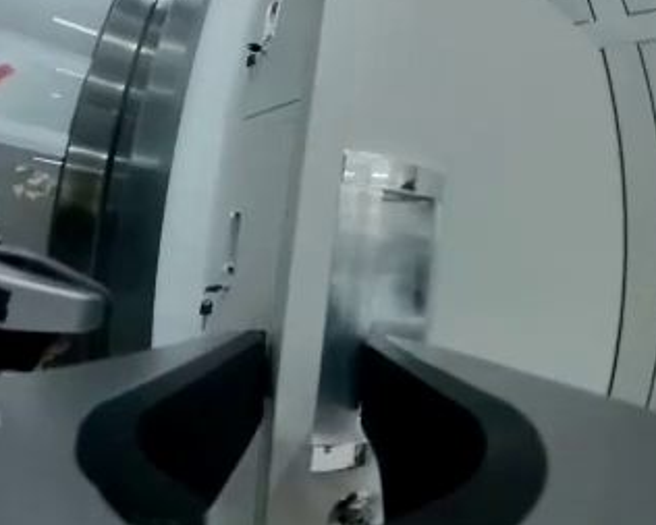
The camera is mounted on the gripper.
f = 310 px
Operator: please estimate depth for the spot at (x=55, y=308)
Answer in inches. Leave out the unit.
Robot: 6.1
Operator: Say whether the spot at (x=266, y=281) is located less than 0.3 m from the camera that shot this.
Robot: No
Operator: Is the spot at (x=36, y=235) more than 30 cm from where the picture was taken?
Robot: Yes
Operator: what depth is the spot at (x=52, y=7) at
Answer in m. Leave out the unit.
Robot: 0.405
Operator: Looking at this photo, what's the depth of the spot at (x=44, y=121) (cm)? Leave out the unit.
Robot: 47.2
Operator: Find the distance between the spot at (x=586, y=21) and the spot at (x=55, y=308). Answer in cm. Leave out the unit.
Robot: 45.9
